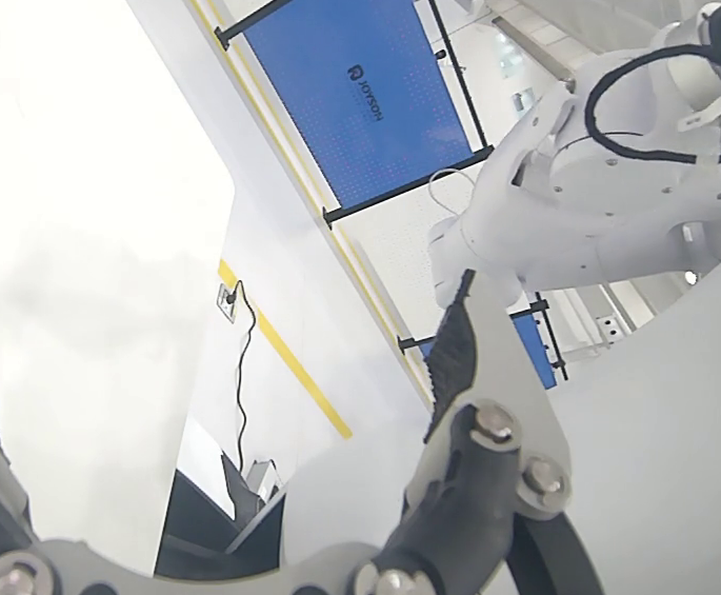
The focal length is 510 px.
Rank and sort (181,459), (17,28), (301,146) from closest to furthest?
(17,28) → (181,459) → (301,146)

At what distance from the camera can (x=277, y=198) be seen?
2913 mm

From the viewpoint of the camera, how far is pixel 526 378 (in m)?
0.110

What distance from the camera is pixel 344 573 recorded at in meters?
0.066

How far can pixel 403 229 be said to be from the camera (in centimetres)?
387.8

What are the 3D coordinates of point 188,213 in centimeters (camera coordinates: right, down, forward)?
(-20.7, -10.4, 59.7)

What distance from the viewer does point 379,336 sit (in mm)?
4025

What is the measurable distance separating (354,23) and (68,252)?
9.453 feet

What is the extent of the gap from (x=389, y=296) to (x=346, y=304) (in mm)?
843

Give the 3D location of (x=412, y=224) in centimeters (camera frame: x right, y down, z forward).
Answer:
(36.2, -52.7, 385.7)

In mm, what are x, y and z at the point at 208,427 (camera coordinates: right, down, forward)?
(-452, 402, 1517)

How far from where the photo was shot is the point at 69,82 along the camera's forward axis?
424 mm

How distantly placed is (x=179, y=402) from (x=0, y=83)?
32.4 centimetres

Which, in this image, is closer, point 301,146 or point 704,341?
point 704,341

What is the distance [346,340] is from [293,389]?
40.83 inches

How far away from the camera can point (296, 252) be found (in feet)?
9.519

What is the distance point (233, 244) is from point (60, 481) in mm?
1895

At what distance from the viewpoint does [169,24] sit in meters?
2.302

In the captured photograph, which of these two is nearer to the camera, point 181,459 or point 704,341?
point 704,341

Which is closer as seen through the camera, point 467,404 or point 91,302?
point 467,404

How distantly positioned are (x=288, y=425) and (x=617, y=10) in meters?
5.917

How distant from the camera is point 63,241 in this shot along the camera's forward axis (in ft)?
1.186

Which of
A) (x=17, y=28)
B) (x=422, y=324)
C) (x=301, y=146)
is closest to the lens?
(x=17, y=28)
